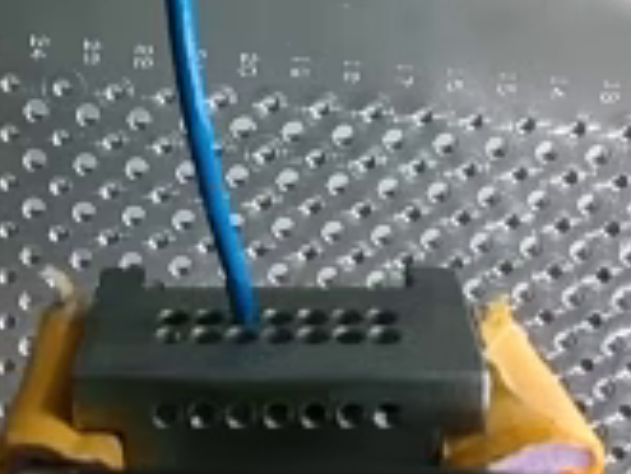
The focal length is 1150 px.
Input: Could you estimate how far the spot at (479, 43) is from the camera (mm)? Answer in a sentence.
Output: I'd say 438 mm.
Input: what depth is the spot at (556, 28) at
Give it in mm. Tell me briefly.
Output: Depth: 438 mm.
Input: i need the depth for the spot at (24, 200)
Give it in mm. Tell me briefly.
Output: 451 mm, roughly.
Input: what's the real distance the spot at (556, 28) to the spot at (24, 200)
Give it in mm. Tell me briefly.
Output: Looks like 216 mm.
Input: Quick one: depth of the spot at (154, 254) (mm)? Answer in a sentence.
Output: Its depth is about 461 mm.
Input: Tell me if the spot at (13, 181) is nearer to the camera than 300 mm. True or false?
Output: false
